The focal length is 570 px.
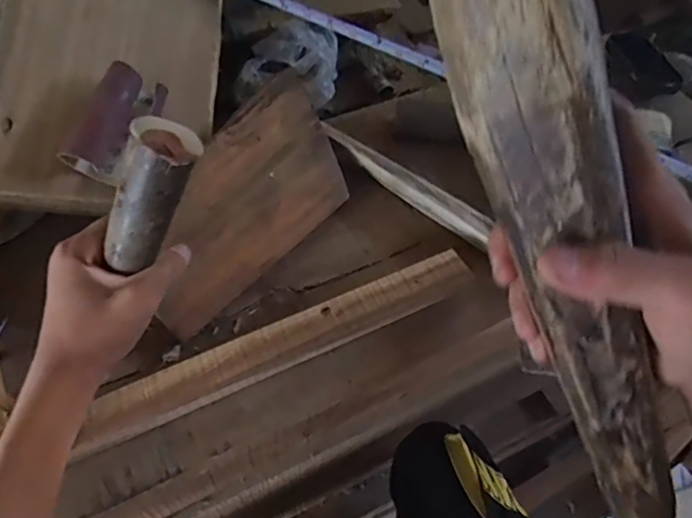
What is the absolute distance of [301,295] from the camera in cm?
50.6

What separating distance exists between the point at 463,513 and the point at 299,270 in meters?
0.269

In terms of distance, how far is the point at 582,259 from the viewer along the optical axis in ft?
0.617

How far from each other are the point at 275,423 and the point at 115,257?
7.90 inches

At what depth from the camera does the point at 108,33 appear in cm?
53.0

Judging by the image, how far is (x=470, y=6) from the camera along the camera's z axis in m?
0.175

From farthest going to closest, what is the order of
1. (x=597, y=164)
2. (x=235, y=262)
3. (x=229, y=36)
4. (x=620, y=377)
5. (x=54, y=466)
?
1. (x=229, y=36)
2. (x=235, y=262)
3. (x=54, y=466)
4. (x=620, y=377)
5. (x=597, y=164)

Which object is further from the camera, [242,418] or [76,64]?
[76,64]

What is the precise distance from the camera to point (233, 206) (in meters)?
0.506

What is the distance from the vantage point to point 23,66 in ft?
1.627

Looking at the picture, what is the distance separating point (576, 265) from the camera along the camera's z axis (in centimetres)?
18.7

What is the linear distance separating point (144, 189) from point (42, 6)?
0.350 metres

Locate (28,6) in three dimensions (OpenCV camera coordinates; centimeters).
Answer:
(-28.8, -23.0, 51.3)

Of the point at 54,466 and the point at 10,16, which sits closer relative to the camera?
the point at 54,466

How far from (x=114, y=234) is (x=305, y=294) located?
0.221 m

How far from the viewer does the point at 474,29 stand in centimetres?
17.7

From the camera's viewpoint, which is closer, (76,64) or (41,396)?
(41,396)

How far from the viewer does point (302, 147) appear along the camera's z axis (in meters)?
0.546

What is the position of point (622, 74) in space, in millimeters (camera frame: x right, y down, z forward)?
(332, -222, 679)

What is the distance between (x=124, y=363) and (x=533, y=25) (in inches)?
15.80

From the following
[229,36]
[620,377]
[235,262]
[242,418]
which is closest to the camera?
[620,377]

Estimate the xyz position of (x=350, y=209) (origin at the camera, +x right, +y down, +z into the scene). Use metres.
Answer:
(0.005, -0.048, 0.558)

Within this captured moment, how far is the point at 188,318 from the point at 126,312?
156 millimetres
